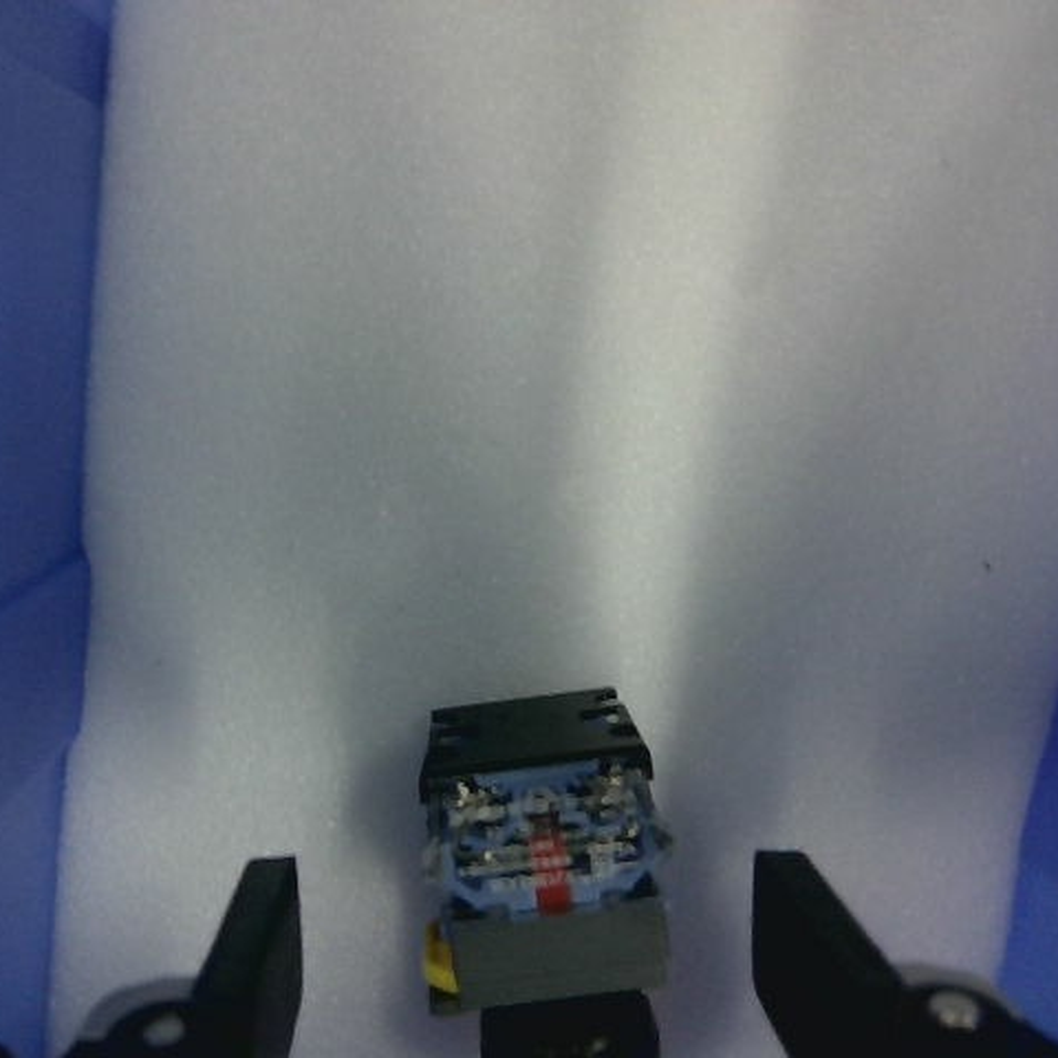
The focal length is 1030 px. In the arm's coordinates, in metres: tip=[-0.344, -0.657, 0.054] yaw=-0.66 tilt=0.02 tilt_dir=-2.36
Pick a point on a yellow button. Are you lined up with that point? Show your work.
Yellow button: pixel (439, 962)
Spot straight below the gripper: (523, 898)
Gap right in the picture: about -0.013 m
Gap up in the picture: about -0.011 m
Picture right, in the arm's axes = (cos(yaw), sin(yaw)) = (cos(-0.66), sin(-0.66)) = (0.790, -0.613)
Picture up, in the arm's axes = (-sin(yaw), cos(yaw)) = (0.613, 0.790)
Move = gap right * picture right + gap up * picture up = -0.013 * (0.790, -0.613) + (-0.011) * (0.613, 0.790) = (-0.017, -0.001) m
Target = tip + move = (-0.344, -0.657) + (-0.017, -0.001) = (-0.361, -0.658) m
Distance to move = sqrt((-0.017)^2 + (-0.001)^2) = 0.017 m
Lined up (within 0.02 m)? 0.017 < 0.02, so yes
